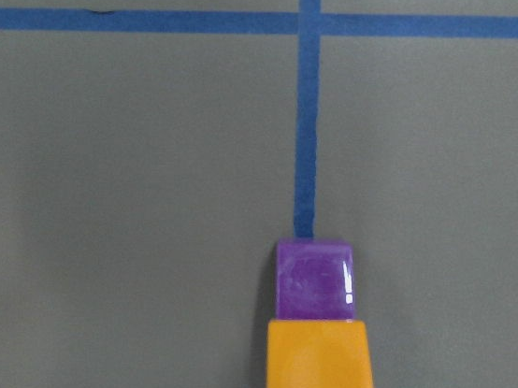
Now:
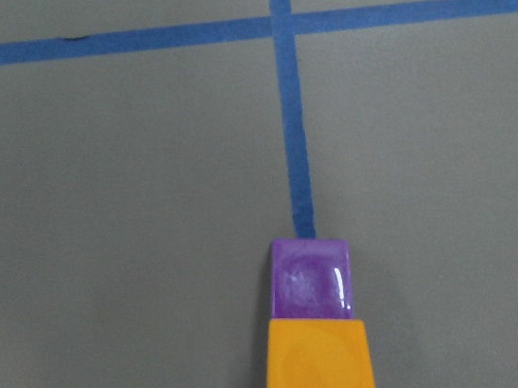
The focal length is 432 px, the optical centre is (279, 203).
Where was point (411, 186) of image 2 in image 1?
[415, 203]
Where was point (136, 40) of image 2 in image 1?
[161, 21]
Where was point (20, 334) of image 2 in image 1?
[21, 294]
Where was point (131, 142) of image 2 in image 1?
[145, 124]
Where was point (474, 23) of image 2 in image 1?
[506, 46]
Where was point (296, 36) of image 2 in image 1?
[322, 37]
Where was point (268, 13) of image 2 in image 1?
[297, 9]
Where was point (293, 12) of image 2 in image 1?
[322, 11]
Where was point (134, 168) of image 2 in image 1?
[145, 150]
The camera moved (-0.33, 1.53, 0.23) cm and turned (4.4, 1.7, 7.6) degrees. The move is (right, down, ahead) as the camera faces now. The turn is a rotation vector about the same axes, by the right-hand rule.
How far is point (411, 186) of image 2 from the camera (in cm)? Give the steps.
In image 1: (415, 203)
Lens distortion: small
With the camera's turn undone = (415, 203) rotated by (-4.4, -1.7, -7.6) degrees = (402, 219)
Disparity in y = 219 - 186 = 33 px
Pixels from centre = 219 - 203 = 16 px
Depth = (focal length · move down - pixels from centre · move ahead) / disparity = (432 · 1.53 - 16 · 0.23) / 33 = (660.96 - 3.68) / 33 = 657.28 / 33 = 19.9 cm
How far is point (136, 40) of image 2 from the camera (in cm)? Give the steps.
In image 1: (161, 21)
Lens distortion: small
With the camera's turn undone = (161, 21) rotated by (-4.4, -1.7, -7.6) degrees = (130, 75)
Disparity in y = 75 - 40 = 35 px
Pixels from centre = 75 - 203 = -128 px
Depth = (focal length · move down - pixels from centre · move ahead) / disparity = (432 · 1.53 - (-128) · 0.23) / 35 = (660.96 - (-29.44)) / 35 = 690.4 / 35 = 19.7 cm
